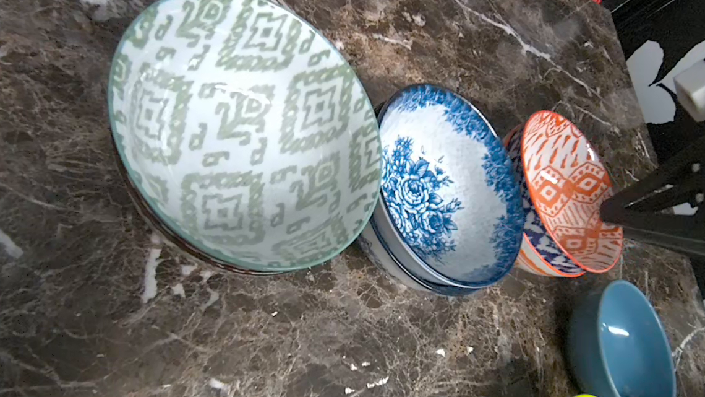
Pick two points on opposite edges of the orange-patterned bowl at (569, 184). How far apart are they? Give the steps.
True size ≈ 11.7 cm
Opposite edges: (534, 113), (609, 269)
Size in the image = √((609 − 534)² + (269 − 113)²) = 173 px
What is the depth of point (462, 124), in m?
0.271
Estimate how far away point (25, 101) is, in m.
0.197
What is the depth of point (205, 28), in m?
0.184
